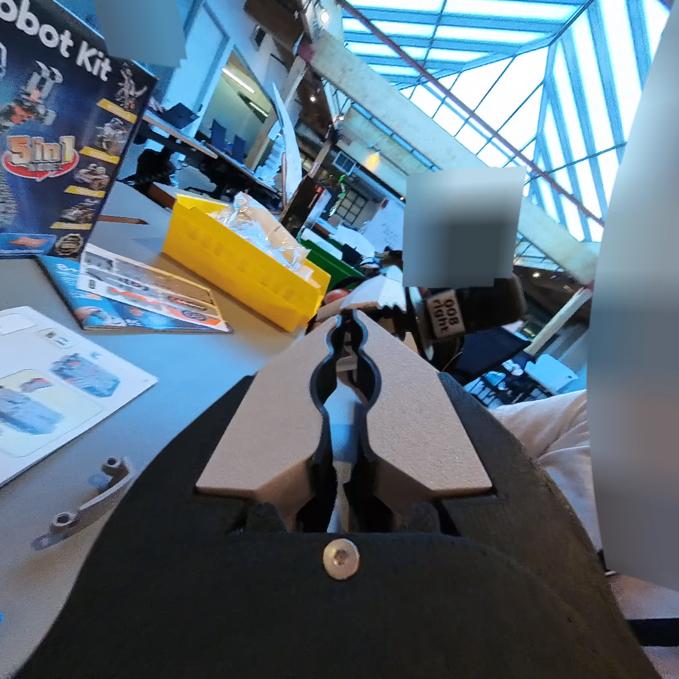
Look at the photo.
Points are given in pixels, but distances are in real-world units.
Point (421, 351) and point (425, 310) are 5.7 cm apart.
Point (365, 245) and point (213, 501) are 185.6 cm apart.
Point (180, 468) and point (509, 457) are 7.4 cm apart.
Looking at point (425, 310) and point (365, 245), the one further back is point (365, 245).
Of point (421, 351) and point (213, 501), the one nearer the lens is point (213, 501).
